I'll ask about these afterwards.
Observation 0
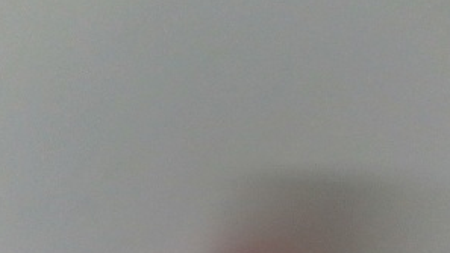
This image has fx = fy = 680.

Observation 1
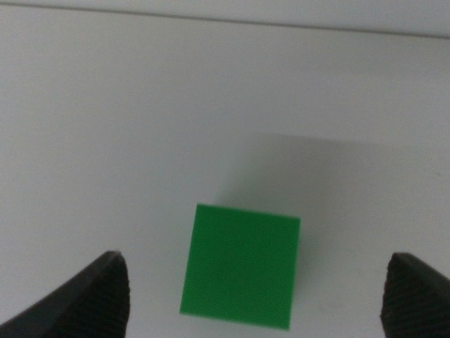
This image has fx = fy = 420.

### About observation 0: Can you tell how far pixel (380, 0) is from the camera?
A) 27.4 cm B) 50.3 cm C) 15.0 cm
A)

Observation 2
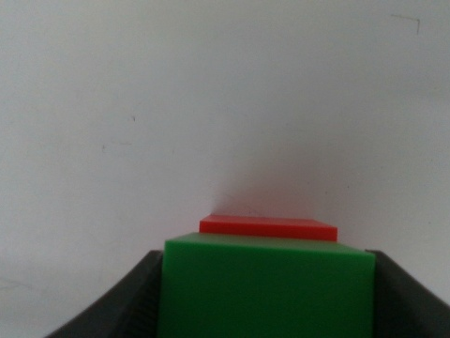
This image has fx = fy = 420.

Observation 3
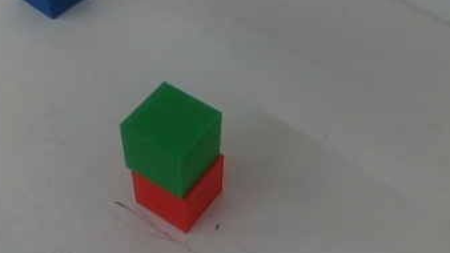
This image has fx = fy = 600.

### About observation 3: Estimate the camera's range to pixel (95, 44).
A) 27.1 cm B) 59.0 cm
B)

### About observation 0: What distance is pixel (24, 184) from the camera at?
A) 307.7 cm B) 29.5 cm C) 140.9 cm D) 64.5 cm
B)

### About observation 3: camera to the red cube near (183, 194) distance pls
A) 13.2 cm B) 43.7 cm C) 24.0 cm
B)

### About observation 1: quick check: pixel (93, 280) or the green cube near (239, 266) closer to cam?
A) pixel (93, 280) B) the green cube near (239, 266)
A)

